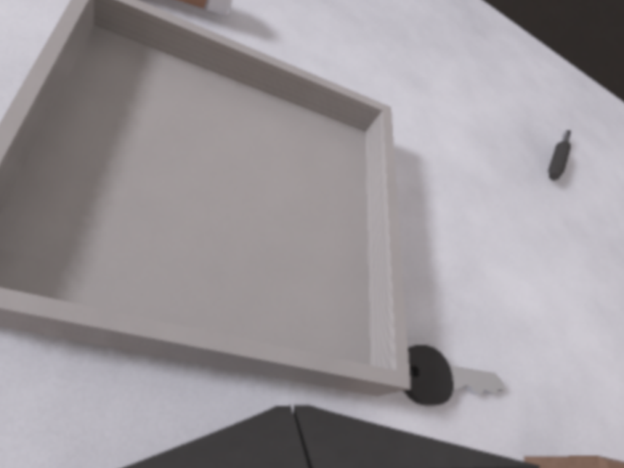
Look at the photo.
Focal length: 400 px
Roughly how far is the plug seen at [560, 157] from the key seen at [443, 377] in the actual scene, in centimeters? It's about 15.9 centimeters.
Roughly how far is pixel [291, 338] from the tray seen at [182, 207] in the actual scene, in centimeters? It's about 5.1 centimeters.
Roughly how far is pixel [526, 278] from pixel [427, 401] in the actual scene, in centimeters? It's about 8.6 centimeters.
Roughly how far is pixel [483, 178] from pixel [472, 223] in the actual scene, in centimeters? It's about 3.2 centimeters.
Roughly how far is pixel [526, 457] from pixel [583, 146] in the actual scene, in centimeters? It's about 20.6 centimeters.
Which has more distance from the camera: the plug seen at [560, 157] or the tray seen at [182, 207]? The plug is farther.
